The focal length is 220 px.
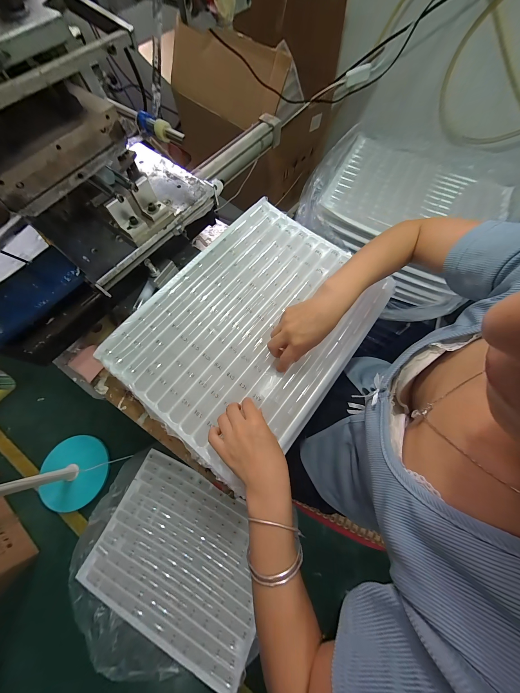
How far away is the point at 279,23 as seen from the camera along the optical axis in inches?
26.23

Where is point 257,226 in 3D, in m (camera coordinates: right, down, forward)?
(-0.005, -0.249, 0.457)

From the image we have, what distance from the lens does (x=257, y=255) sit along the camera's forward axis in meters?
0.447

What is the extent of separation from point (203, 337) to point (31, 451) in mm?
1191

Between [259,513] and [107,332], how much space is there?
49.7 centimetres

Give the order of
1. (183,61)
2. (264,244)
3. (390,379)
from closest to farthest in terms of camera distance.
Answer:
1. (390,379)
2. (264,244)
3. (183,61)

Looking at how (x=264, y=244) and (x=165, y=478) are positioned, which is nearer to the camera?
(x=264, y=244)

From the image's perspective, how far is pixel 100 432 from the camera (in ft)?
3.164

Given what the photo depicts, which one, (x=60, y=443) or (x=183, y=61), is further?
(x=60, y=443)

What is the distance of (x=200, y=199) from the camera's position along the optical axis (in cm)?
37.9

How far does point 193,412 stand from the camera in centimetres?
34.1

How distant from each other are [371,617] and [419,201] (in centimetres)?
80.9

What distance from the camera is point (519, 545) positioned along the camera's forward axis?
116 mm

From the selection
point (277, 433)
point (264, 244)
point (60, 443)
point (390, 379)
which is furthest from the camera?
point (60, 443)

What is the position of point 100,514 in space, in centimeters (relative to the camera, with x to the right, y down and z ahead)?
(-43.7, 45.9, 60.0)

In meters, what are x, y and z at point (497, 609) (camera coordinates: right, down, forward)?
(0.122, 0.135, 0.113)

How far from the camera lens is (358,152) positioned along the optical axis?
2.113ft

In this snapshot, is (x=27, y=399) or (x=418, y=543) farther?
(x=27, y=399)

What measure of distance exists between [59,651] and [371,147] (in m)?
1.994

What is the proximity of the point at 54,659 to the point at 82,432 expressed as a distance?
29.66 inches

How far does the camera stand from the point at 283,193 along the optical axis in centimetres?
88.5

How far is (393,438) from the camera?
0.714 feet

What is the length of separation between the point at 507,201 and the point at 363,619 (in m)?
0.962
